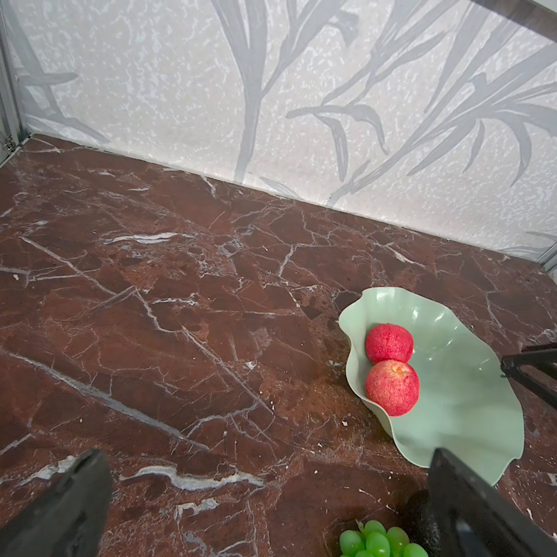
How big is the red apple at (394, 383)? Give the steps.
True span ≈ 5.5 cm
Opposite edges: (378, 404), (409, 366)
Span in the image = sqrt((409 - 378)^2 + (404 - 366)^2) = 49 px
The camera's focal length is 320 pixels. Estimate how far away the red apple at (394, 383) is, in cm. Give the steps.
Depth = focal length * true span / span in the image = 320 * 5.5 / 49 = 35.9 cm
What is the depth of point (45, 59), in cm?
49.6
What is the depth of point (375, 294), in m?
0.431
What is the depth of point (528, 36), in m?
0.511
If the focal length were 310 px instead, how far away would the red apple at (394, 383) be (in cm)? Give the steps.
Depth = focal length * true span / span in the image = 310 * 5.5 / 49 = 34.8 cm
